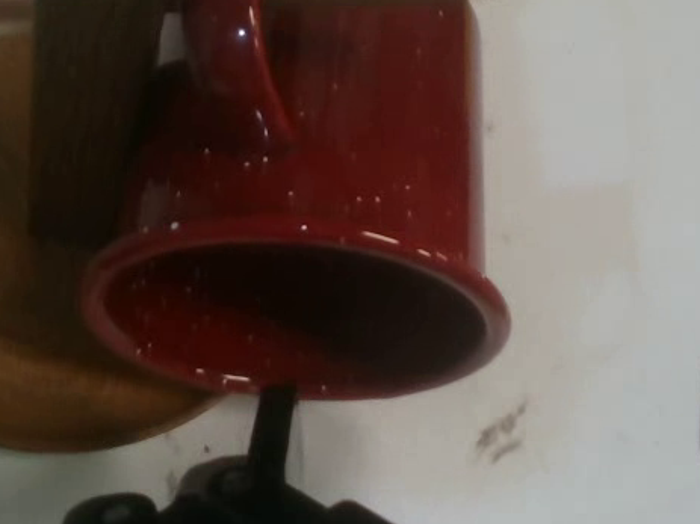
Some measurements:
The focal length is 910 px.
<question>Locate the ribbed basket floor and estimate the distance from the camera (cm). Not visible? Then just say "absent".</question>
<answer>absent</answer>
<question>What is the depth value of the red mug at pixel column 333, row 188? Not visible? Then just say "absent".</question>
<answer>Around 17.7 cm</answer>
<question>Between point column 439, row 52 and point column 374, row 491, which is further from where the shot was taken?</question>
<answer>Point column 374, row 491</answer>
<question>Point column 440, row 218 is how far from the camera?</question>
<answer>Around 18.6 cm</answer>
